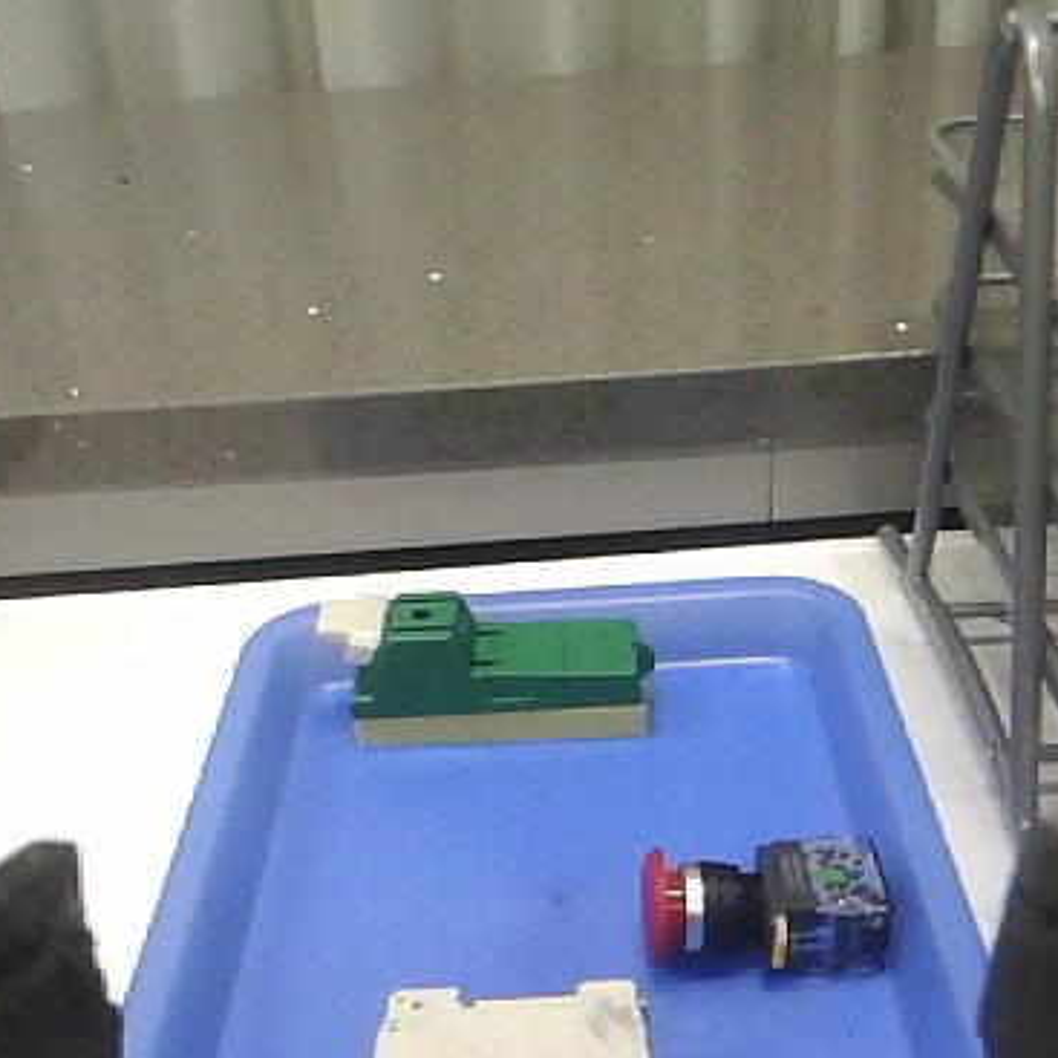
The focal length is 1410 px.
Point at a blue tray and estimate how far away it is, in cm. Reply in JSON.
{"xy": [341, 872], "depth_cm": 51.2}
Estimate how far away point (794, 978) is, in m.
0.454
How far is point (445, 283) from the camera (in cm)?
76.0
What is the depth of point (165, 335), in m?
0.715
